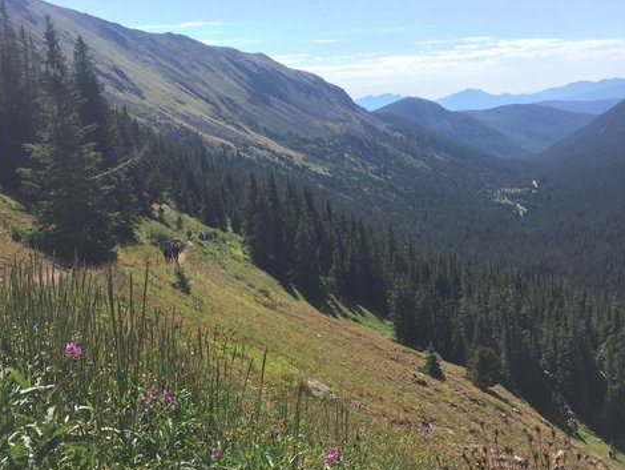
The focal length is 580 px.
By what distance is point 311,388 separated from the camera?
18863 mm

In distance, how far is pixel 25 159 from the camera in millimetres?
53433

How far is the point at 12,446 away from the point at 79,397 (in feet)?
6.23

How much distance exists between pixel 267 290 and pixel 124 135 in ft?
101

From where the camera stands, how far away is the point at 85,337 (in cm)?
575

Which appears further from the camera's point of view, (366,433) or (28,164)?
(28,164)

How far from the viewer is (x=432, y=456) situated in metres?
13.7

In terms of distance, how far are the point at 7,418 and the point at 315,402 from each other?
41.5 feet

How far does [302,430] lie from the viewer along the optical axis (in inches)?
303

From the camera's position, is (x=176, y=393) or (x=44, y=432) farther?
(x=176, y=393)

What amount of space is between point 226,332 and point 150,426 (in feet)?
60.8

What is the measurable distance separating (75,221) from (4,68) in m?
38.3

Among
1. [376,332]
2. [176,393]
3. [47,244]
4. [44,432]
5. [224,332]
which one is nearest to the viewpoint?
[44,432]

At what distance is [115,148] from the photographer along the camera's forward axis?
49931 millimetres

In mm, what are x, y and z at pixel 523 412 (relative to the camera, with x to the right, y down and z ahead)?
(18319, 15482, 51411)

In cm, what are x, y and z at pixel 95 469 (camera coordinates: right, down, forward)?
(-148, 159, 385)

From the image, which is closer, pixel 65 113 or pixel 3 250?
pixel 3 250

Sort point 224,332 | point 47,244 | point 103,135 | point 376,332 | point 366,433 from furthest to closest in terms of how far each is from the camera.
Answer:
point 376,332
point 103,135
point 47,244
point 224,332
point 366,433

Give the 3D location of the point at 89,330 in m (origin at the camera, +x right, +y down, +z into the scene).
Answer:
(-2.40, 1.03, 6.13)

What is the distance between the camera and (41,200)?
32.3 meters

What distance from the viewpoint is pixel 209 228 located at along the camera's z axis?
76377mm

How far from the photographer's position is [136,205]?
4539 centimetres

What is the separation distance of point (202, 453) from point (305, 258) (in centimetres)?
6946
